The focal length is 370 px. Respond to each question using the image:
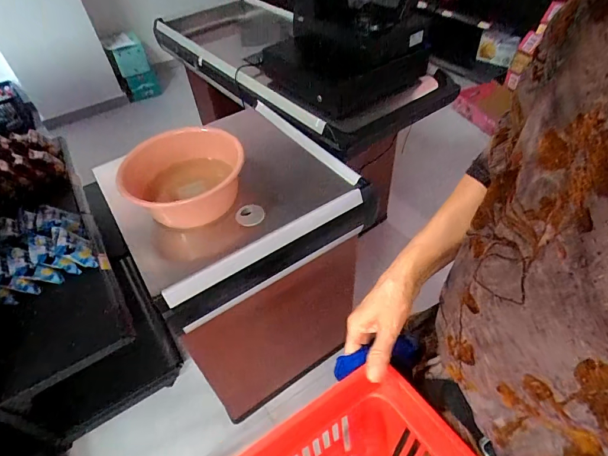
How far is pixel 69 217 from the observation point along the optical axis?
4.060ft

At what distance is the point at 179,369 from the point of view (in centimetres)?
134.5

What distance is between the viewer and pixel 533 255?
0.265 metres

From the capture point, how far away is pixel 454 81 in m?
1.171

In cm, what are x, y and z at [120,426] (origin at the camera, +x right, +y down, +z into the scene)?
(-61.7, 66.7, 124.1)

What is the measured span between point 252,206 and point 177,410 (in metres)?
0.898

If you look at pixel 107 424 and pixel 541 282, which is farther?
pixel 107 424

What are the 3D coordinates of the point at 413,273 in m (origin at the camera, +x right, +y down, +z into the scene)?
(0.127, 0.053, 0.427)

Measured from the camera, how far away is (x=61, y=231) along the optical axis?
1.151 meters

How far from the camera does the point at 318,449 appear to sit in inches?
17.10

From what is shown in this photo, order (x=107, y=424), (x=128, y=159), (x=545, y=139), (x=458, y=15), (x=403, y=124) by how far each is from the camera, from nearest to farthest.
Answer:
(x=545, y=139), (x=128, y=159), (x=403, y=124), (x=107, y=424), (x=458, y=15)

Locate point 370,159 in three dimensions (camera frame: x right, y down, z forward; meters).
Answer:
(0.227, -0.235, 1.258)

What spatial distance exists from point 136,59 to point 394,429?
1.885 m

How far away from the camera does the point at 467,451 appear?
364mm

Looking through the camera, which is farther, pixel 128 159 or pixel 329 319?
pixel 329 319

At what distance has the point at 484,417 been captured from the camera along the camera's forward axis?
33.5 cm

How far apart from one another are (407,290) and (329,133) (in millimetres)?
674

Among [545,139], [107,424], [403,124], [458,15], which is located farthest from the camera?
[458,15]

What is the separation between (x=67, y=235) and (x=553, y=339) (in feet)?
4.126

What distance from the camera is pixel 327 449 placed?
0.444 meters

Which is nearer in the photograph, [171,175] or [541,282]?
[541,282]

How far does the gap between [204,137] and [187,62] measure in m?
0.541

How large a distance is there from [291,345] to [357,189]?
0.662 m
